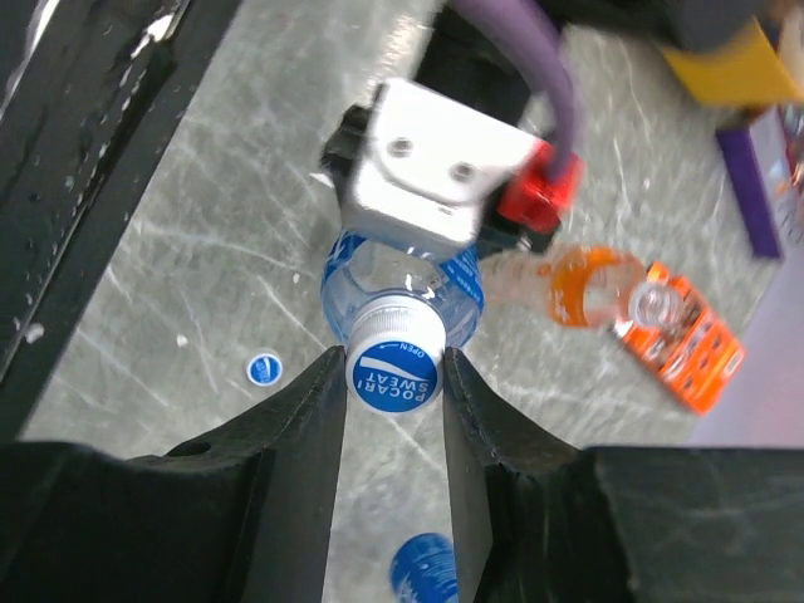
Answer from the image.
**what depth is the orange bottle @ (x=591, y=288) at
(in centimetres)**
about 31.9 centimetres

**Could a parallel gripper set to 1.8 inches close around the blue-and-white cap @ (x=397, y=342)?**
yes

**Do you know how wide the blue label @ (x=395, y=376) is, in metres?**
about 0.024 metres

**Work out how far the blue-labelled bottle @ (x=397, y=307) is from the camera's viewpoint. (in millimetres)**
about 149 millimetres

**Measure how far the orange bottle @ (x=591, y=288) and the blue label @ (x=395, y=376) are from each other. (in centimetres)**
about 21.7 centimetres

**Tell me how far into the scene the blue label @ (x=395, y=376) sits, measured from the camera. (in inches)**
about 5.6 inches

